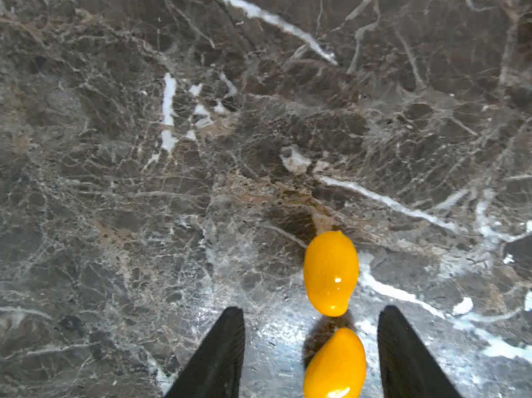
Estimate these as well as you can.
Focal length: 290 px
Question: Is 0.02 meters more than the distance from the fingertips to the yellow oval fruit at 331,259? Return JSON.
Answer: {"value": false}

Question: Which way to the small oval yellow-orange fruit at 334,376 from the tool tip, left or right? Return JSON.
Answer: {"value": "right"}

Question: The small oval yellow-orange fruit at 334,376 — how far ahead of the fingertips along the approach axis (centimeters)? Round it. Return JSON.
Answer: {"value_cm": 2}

